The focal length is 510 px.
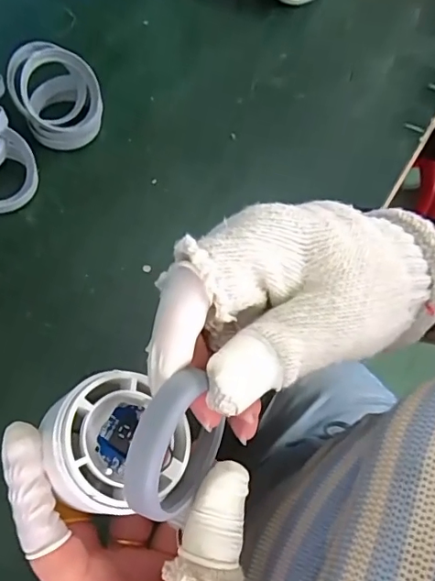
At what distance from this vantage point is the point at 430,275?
0.760 feet

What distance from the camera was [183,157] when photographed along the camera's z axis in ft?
1.44

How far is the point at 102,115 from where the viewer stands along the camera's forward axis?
0.43 m

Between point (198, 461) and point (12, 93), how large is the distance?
1.091 feet

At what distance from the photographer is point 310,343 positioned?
192 millimetres

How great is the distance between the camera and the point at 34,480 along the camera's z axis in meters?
0.20

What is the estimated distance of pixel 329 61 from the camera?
0.51 m

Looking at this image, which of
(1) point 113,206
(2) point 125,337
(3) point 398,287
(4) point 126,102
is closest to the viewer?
(3) point 398,287

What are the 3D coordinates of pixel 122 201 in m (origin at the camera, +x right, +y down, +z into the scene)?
(-0.076, -0.069, 0.408)

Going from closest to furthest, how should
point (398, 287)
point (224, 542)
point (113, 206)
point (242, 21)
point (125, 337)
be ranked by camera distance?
1. point (224, 542)
2. point (398, 287)
3. point (125, 337)
4. point (113, 206)
5. point (242, 21)

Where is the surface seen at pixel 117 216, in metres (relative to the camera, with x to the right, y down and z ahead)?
(-0.078, -0.056, 0.401)

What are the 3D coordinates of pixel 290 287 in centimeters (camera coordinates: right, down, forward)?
(2.8, 0.0, 20.5)

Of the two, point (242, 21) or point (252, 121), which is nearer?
point (252, 121)

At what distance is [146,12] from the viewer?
0.51m

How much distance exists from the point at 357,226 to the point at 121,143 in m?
0.28

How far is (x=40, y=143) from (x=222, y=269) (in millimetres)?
289

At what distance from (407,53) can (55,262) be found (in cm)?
38.5

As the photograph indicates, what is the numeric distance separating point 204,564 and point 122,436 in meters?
0.06

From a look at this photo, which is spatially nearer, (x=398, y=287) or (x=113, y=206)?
(x=398, y=287)

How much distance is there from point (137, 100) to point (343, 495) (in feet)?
1.18

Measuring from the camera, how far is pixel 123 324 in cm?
36.2

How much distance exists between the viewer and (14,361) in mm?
336

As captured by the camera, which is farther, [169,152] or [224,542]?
[169,152]
